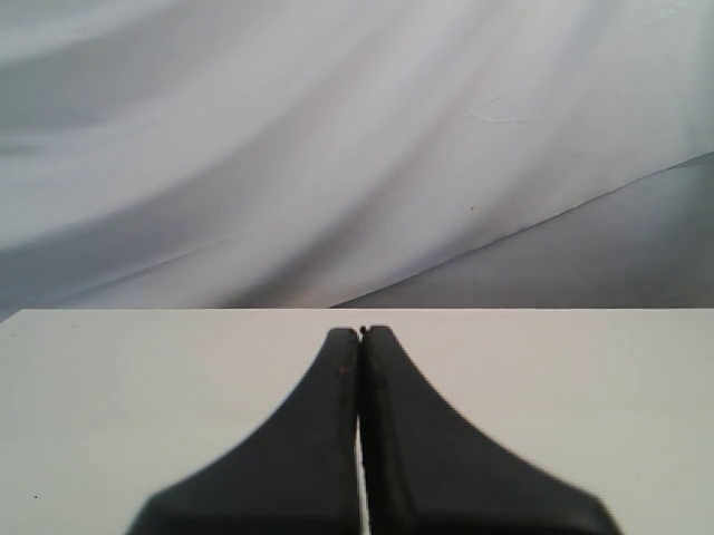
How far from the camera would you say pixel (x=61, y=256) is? Approximately 36.8 inches
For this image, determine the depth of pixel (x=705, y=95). Approximately 35.8 inches
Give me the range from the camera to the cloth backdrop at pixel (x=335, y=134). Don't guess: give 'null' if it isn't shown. Approximately 35.0 inches
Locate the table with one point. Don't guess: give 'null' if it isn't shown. (x=112, y=390)
